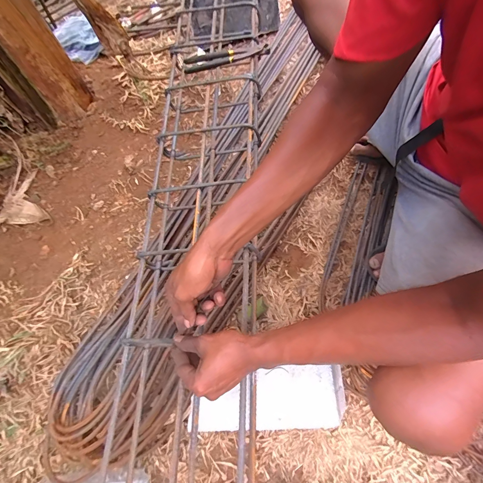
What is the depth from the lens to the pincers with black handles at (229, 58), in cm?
72.6
